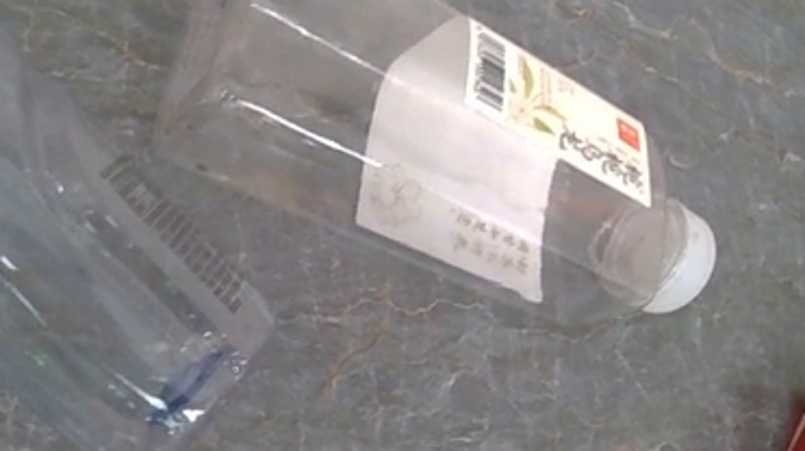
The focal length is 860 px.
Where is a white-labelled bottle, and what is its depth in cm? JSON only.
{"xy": [335, 96], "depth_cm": 22.2}
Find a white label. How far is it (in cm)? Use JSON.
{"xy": [519, 92], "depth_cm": 25.3}
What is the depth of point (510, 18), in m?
0.335
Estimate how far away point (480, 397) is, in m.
0.286
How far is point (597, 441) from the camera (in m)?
0.311
